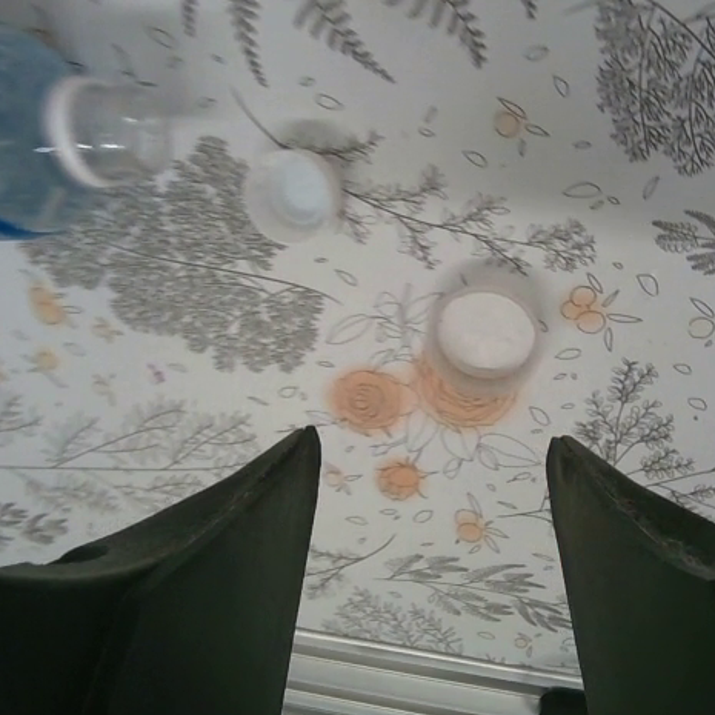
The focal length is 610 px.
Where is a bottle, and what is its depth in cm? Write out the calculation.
Location: (42, 137)
Opposite edges: (56, 53), (56, 231)
Span in pixels = 231 - 53 = 178 px
True span ≈ 5.6 cm
Distance = focal length × true span / span in pixels = 610 × 5.6 / 178 = 19.2 cm
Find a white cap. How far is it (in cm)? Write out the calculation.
Location: (291, 191)
Opposite edges: (243, 196), (340, 196)
Span in pixels = 340 - 243 = 97 px
True span ≈ 3.3 cm
Distance = focal length × true span / span in pixels = 610 × 3.3 / 97 = 20.8 cm
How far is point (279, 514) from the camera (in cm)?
11.0
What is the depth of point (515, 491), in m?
0.248
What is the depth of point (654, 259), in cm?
20.0
